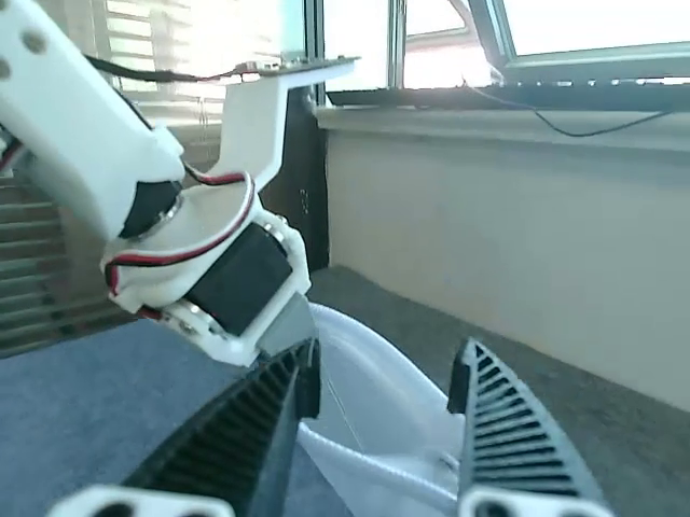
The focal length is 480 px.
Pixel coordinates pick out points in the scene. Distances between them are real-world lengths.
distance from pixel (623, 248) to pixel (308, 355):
449 mm
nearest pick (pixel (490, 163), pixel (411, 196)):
pixel (490, 163)
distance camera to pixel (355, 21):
792 mm
